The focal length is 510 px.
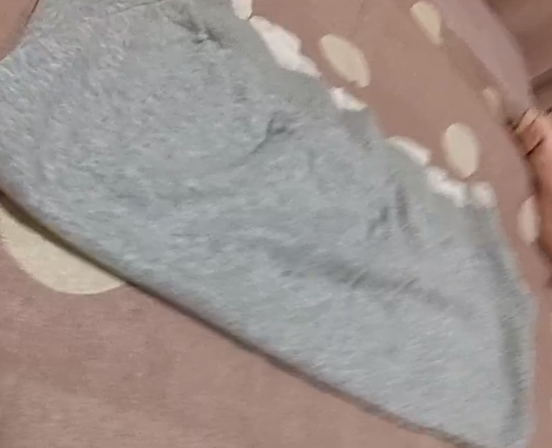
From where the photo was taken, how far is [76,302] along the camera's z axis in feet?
0.560

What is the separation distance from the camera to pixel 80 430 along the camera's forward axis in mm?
145

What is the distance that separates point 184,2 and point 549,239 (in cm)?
62.5

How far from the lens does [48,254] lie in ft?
0.566

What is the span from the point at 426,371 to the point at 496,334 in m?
0.111

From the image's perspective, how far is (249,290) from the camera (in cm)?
22.9

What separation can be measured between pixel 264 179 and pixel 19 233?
0.130 metres

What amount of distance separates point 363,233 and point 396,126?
246 millimetres

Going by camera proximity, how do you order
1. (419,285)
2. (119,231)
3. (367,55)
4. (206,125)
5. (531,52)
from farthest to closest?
(531,52), (367,55), (419,285), (206,125), (119,231)

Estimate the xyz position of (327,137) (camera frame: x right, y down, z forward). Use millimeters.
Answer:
(29, -50, 284)

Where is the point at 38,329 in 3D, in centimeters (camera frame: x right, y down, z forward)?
(-8.1, 3.3, 15.5)

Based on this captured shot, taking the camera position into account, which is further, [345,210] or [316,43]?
[316,43]

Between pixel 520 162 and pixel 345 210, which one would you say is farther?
pixel 520 162

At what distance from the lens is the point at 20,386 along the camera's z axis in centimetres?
14.0

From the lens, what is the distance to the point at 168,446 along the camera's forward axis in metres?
0.165

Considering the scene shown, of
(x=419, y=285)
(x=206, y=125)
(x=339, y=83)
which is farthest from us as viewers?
(x=339, y=83)

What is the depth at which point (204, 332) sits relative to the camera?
0.205 m

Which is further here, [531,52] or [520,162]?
[531,52]

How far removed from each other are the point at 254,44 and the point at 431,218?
18.1cm

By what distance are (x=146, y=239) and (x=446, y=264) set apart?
0.803 ft

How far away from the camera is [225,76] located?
296 millimetres

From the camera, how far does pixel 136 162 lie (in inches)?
8.54

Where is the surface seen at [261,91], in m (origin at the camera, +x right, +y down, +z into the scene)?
(-0.008, -0.083, 0.307)
